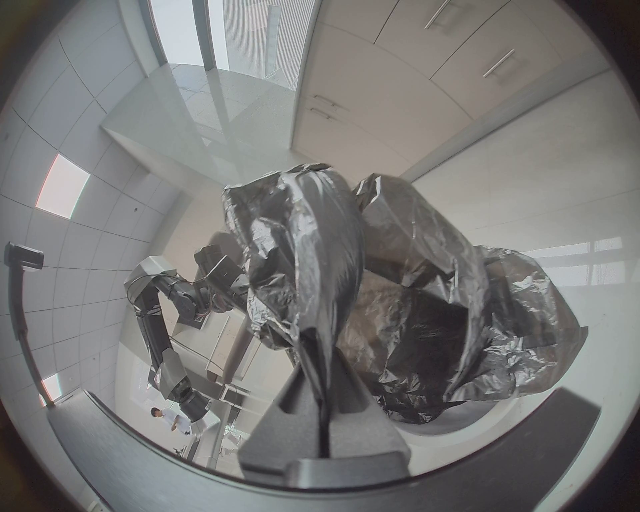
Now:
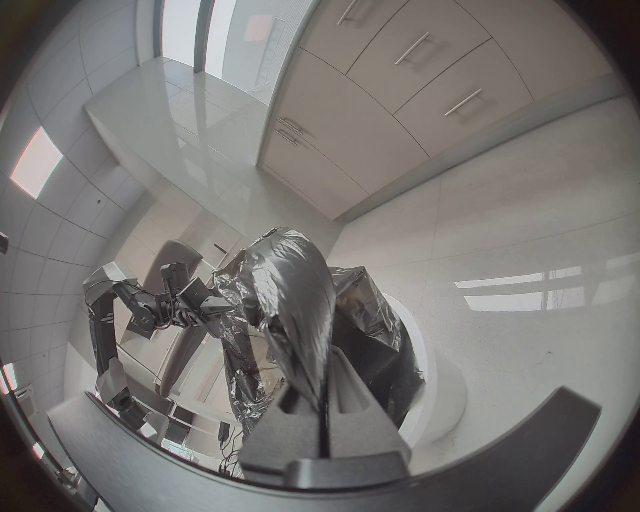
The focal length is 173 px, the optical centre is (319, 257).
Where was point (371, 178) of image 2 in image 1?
[414, 146]
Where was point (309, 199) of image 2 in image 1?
[348, 176]
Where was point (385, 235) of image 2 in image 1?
[436, 205]
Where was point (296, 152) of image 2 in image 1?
[331, 129]
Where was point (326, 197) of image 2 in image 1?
[366, 172]
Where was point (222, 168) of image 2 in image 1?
[257, 156]
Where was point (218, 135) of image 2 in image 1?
[246, 125]
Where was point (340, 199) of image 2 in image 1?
[382, 172]
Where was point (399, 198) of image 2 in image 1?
[445, 166]
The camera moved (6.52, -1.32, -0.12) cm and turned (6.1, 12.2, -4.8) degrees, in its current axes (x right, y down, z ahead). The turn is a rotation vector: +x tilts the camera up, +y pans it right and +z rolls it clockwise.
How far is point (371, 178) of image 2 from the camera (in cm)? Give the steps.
Match in image 1: (414, 146)
Lens distortion: too large to triangulate
Depth ≈ 78.6 cm
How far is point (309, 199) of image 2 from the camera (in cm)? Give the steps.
Match in image 1: (348, 176)
Lens distortion: small
Without the rotation = (348, 176) rotated by (-6.1, -12.2, 4.8) degrees = (316, 200)
Disparity in x = 316 - 309 = 7 px, too small to triangulate
Depth ≈ 116.0 cm
